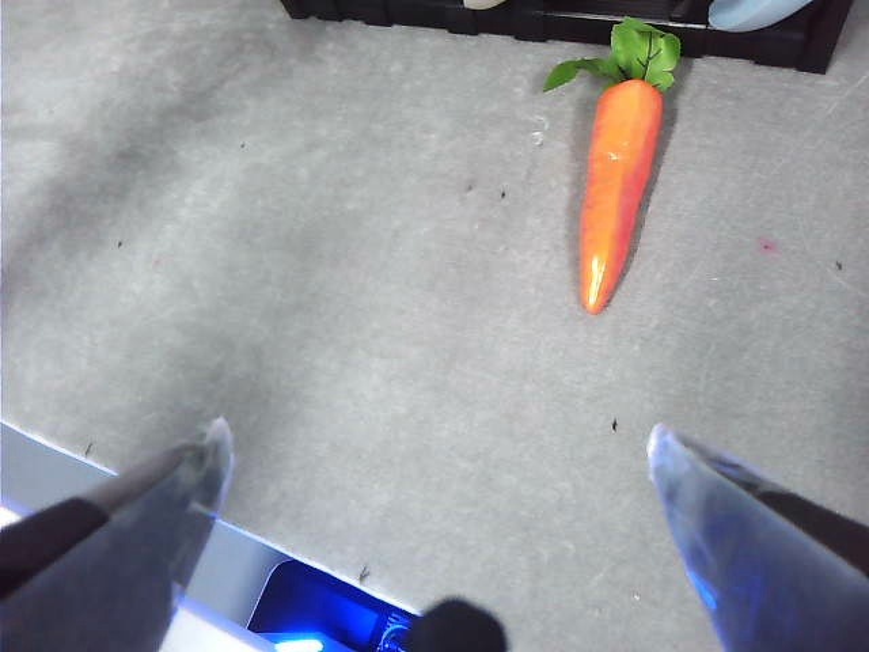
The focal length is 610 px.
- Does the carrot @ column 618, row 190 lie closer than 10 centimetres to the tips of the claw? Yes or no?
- no
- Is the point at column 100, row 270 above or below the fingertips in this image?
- above
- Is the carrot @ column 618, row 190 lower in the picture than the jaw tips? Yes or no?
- no
